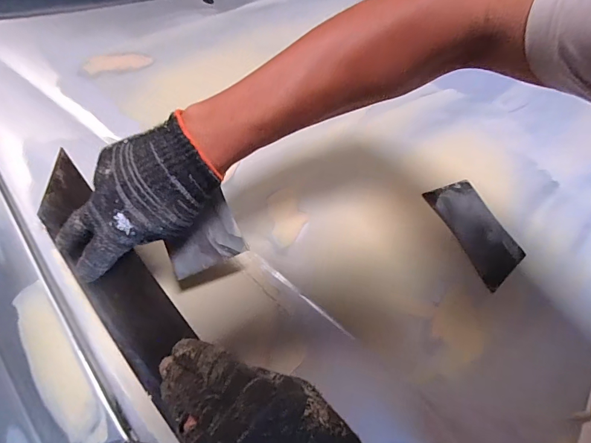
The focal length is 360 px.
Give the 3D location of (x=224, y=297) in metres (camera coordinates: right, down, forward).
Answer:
(-0.072, 0.076, 0.362)

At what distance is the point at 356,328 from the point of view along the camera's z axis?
0.37m

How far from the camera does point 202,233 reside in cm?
33.5

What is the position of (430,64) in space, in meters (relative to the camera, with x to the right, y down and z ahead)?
(0.103, -0.121, 0.285)

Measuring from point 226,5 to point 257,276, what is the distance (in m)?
0.54

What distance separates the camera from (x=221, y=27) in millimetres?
618

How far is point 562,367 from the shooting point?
0.37 meters

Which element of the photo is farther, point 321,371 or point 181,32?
point 181,32

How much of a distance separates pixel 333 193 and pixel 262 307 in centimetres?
16.6

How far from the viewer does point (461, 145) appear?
52.1 cm

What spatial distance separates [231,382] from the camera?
0.22m

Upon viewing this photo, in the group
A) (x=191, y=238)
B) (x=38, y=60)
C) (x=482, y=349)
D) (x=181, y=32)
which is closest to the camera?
(x=191, y=238)

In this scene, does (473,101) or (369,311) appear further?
(473,101)

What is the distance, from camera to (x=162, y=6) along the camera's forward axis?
2.052 feet

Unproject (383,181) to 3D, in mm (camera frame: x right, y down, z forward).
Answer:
(110, -51, 467)

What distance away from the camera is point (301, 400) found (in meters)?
0.22

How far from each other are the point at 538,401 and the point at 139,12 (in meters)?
0.77

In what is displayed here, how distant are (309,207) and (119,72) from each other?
340 millimetres

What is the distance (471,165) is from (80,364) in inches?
20.05

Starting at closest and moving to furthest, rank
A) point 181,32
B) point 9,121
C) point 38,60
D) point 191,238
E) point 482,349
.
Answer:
point 191,238
point 482,349
point 9,121
point 38,60
point 181,32

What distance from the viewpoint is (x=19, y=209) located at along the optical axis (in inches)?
15.07

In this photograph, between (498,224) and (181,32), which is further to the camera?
(181,32)

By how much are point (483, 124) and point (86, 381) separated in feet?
1.95
